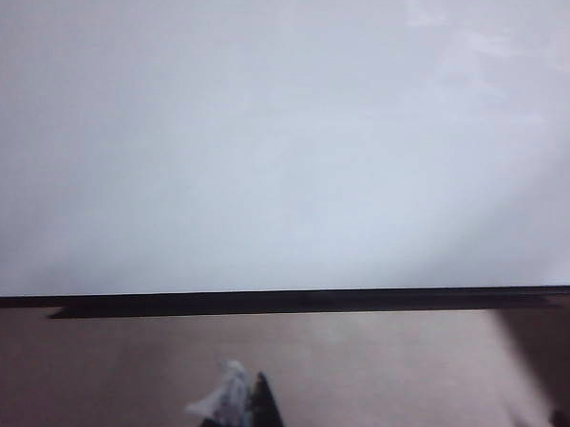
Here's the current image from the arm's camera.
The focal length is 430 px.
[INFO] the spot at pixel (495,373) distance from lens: 1.272m.
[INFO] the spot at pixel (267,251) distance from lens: 0.501m.
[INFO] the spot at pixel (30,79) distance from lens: 0.414m.
